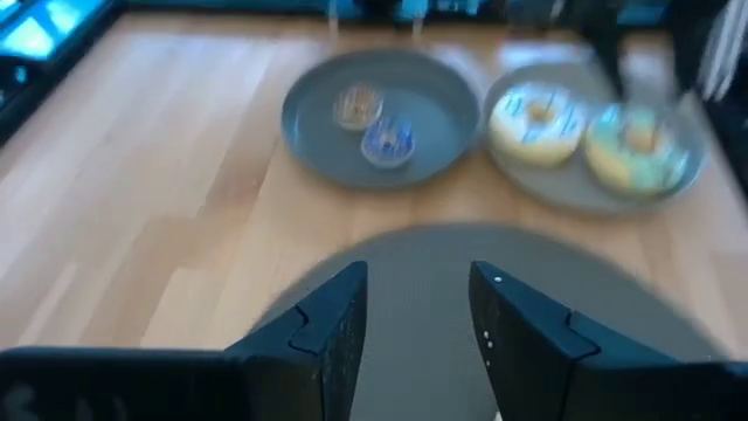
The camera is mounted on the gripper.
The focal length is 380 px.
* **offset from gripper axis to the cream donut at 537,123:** 0.136 m right, 0.015 m up
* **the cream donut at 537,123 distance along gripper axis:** 0.259 m
